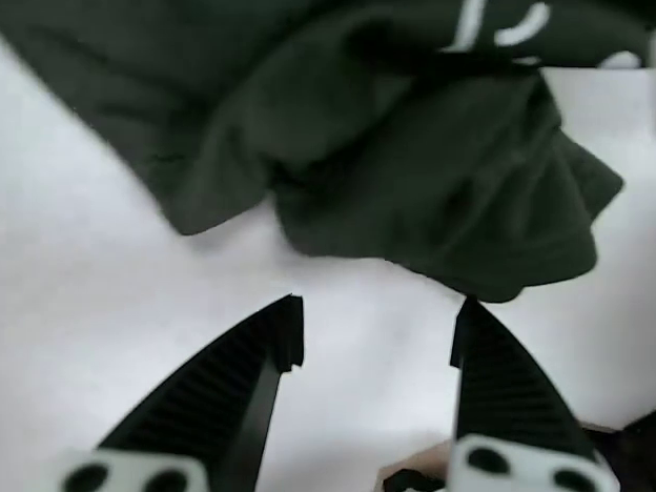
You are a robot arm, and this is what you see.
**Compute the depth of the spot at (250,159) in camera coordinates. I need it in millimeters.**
Its depth is about 141 millimeters.

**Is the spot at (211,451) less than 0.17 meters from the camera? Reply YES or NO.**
YES

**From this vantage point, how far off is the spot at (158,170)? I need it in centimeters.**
That's 15 centimeters.

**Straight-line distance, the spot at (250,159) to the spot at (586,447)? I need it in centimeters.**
Straight line: 11 centimeters.

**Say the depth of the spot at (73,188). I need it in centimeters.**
It's 16 centimeters away.

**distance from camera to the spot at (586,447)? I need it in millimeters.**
The camera is 78 millimeters from the spot at (586,447).

